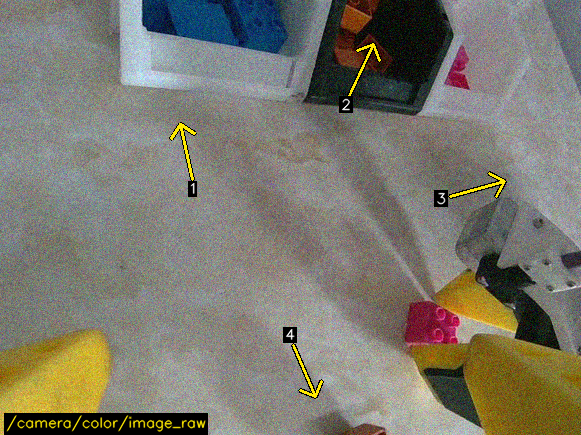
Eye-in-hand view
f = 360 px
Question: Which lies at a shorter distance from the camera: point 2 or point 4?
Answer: point 4

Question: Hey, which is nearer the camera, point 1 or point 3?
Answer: point 1

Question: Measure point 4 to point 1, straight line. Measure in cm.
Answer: 19.5

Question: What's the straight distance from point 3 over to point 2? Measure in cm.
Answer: 22.4

